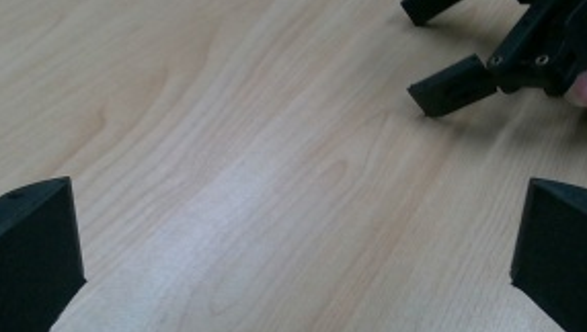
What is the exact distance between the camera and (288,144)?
9.58 inches

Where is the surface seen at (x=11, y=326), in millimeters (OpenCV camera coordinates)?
(-43, 25, 64)

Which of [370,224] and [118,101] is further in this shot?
[118,101]

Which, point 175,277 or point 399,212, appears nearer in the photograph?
point 175,277

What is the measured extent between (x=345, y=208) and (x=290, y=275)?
0.151 ft

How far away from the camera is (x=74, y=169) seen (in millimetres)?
218

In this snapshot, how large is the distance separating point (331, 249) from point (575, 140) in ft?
0.533

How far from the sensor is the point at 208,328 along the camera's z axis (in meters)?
0.174

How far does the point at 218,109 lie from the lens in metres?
0.255

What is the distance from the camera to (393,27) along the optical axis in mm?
325

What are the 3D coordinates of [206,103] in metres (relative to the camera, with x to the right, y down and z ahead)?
(-0.052, -0.037, 0.258)

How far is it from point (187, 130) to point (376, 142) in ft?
0.342

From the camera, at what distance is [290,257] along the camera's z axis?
199mm

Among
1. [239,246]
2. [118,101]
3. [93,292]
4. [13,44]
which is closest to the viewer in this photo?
[93,292]

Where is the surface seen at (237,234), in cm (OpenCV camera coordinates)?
(-2.6, 3.2, 20.4)

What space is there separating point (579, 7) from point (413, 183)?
0.357 ft

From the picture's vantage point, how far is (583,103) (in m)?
0.250

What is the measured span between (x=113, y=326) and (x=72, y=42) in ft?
0.657

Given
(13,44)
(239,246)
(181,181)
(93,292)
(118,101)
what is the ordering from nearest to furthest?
(93,292), (239,246), (181,181), (118,101), (13,44)

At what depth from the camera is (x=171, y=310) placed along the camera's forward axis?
0.582 feet

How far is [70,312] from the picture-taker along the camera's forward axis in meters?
0.172

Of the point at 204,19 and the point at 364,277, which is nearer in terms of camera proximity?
the point at 364,277
